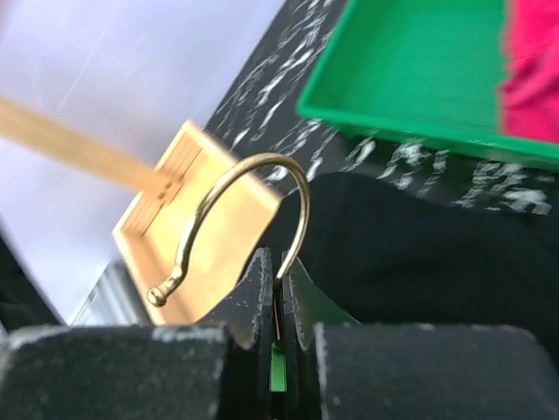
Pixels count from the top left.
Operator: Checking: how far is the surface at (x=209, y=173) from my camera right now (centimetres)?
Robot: 63.4 centimetres
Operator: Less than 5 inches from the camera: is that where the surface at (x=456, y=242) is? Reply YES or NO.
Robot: NO
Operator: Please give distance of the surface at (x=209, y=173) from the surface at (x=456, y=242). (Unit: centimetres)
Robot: 42.8 centimetres
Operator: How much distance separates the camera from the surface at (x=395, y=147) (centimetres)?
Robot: 43.5 centimetres
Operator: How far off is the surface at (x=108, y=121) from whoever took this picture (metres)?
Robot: 0.631 metres
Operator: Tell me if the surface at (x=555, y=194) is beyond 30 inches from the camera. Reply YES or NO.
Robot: NO
